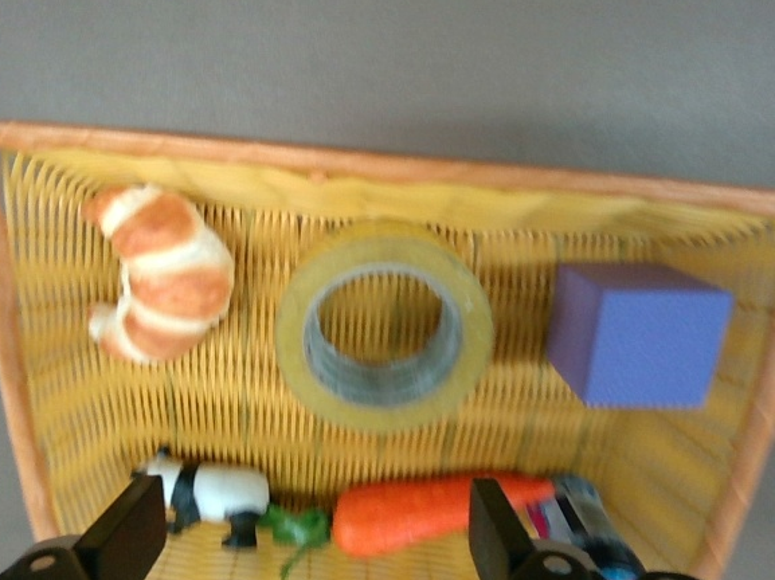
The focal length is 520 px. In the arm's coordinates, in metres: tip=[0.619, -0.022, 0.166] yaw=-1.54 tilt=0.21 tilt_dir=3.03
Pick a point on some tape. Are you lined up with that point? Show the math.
Tape: pixel (408, 392)
Spot straight below the gripper: (340, 334)
Gap right in the picture: about 0.039 m
Gap up in the picture: about -0.021 m
Picture right, in the arm's axes = (cos(yaw), sin(yaw)) = (cos(-1.54), sin(-1.54)) = (0.031, -1.000)
Picture up, in the arm's axes = (-sin(yaw), cos(yaw)) = (1.000, 0.031)
Move = gap right * picture right + gap up * picture up = 0.039 * (0.031, -1.000) + (-0.021) * (1.000, 0.031) = (-0.020, -0.040) m
New position = tip + move = (0.619, -0.022) + (-0.020, -0.040) = (0.599, -0.062) m
Length of the move = sqrt((-0.020)^2 + (-0.040)^2) = 0.045 m
Lined up (within 0.02 m)? 0.045 >= 0.02, so no
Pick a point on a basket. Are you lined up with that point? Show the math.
Basket: pixel (674, 474)
Spot straight below the gripper: (340, 334)
Gap right in the picture: about 0.197 m
Gap up in the picture: about -0.078 m
Picture right, in the arm's axes = (cos(yaw), sin(yaw)) = (cos(-1.54), sin(-1.54)) = (0.031, -1.000)
Picture up, in the arm's axes = (-sin(yaw), cos(yaw)) = (1.000, 0.031)
Move = gap right * picture right + gap up * picture up = 0.197 * (0.031, -1.000) + (-0.078) * (1.000, 0.031) = (-0.072, -0.199) m
New position = tip + move = (0.619, -0.022) + (-0.072, -0.199) = (0.547, -0.221) m
Length of the move = sqrt((-0.072)^2 + (-0.199)^2) = 0.212 m
Lined up (within 0.02 m)? 0.212 >= 0.02, so no
